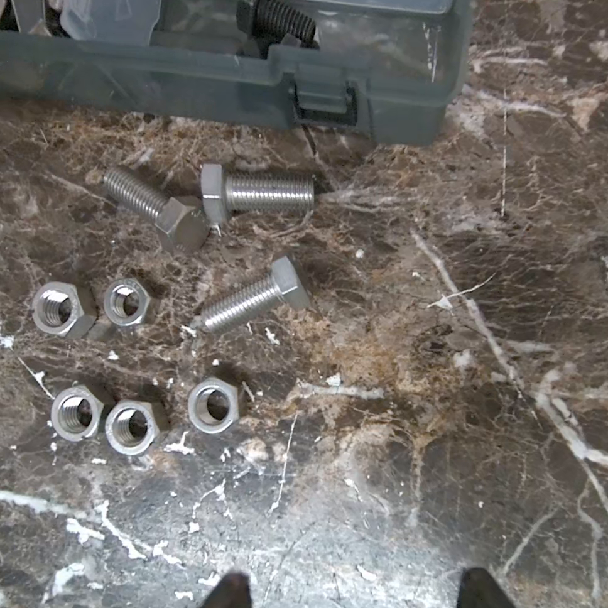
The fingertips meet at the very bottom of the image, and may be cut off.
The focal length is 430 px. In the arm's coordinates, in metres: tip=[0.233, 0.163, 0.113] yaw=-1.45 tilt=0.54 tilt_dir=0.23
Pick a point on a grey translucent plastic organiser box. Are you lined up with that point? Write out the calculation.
Grey translucent plastic organiser box: at (333, 80)
Going straight down, the gripper lands at: (371, 485)
Offset right in the image: about -0.014 m
Offset up in the image: about 0.153 m
Image right, in the arm's axes = (cos(yaw), sin(yaw)) = (cos(-1.45), sin(-1.45)) = (0.121, -0.993)
Image up, in the arm's axes = (-sin(yaw), cos(yaw)) = (0.993, 0.121)
Move = offset right * image right + offset up * image up = -0.014 * (0.121, -0.993) + 0.153 * (0.993, 0.121) = (0.150, 0.032) m
New position = tip + move = (0.233, 0.163) + (0.150, 0.032) = (0.383, 0.195) m
Length of the move = sqrt(0.150^2 + 0.032^2) = 0.153 m
Lined up (within 0.02 m)? 0.153 >= 0.02, so no
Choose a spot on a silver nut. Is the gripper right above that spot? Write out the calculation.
Silver nut: at (65, 310)
Going straight down, the gripper lands at: (371, 485)
Offset right in the image: about -0.153 m
Offset up in the image: about 0.077 m
Image right, in the arm's axes = (cos(yaw), sin(yaw)) = (cos(-1.45), sin(-1.45)) = (0.121, -0.993)
Image up, in the arm's axes = (-sin(yaw), cos(yaw)) = (0.993, 0.121)
Move = offset right * image right + offset up * image up = -0.153 * (0.121, -0.993) + 0.077 * (0.993, 0.121) = (0.058, 0.161) m
New position = tip + move = (0.233, 0.163) + (0.058, 0.161) = (0.291, 0.324) m
Length of the move = sqrt(0.058^2 + 0.161^2) = 0.171 m
Lined up (within 0.02 m)? 0.171 >= 0.02, so no
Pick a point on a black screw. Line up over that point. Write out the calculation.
Black screw: at (266, 17)
Going straight down, the gripper lands at: (371, 485)
Offset right in the image: about -0.048 m
Offset up in the image: about 0.200 m
Image right, in the arm's axes = (cos(yaw), sin(yaw)) = (cos(-1.45), sin(-1.45)) = (0.121, -0.993)
Image up, in the arm's axes = (-sin(yaw), cos(yaw)) = (0.993, 0.121)
Move = offset right * image right + offset up * image up = -0.048 * (0.121, -0.993) + 0.200 * (0.993, 0.121) = (0.193, 0.072) m
New position = tip + move = (0.233, 0.163) + (0.193, 0.072) = (0.426, 0.235) m
Length of the move = sqrt(0.193^2 + 0.072^2) = 0.206 m
Already lined up (within 0.02 m)? 0.206 >= 0.02, so no
